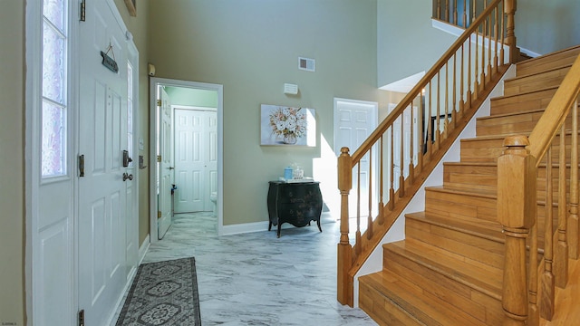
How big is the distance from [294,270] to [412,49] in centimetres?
356

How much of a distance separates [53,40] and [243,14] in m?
3.02

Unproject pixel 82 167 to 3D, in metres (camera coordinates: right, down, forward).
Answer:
(-1.03, 0.02, 1.34)

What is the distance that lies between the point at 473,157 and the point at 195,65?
3.26 meters

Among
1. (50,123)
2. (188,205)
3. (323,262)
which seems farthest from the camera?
(188,205)

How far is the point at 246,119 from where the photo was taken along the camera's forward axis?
372cm

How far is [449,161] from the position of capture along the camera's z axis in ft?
7.78

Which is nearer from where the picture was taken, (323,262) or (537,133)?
(537,133)

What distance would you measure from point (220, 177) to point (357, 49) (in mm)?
3041

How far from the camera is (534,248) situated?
0.99 meters

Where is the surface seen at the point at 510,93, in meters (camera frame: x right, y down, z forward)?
(2.18, -0.68, 2.66)

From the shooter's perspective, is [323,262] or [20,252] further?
[323,262]

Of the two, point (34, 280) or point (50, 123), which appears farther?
point (50, 123)

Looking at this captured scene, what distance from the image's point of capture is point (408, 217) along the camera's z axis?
205 centimetres

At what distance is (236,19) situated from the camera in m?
3.68

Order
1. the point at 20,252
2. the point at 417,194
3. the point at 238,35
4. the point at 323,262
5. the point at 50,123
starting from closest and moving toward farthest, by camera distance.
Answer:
the point at 20,252 → the point at 50,123 → the point at 417,194 → the point at 323,262 → the point at 238,35

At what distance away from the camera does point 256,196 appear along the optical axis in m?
3.79

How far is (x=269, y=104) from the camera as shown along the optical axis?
384cm

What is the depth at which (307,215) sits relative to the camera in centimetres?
363

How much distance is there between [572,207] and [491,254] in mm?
442

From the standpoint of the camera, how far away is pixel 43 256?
102 centimetres

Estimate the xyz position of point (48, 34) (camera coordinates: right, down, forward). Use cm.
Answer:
(-97, -52, 108)

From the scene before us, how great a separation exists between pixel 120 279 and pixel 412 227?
2176mm
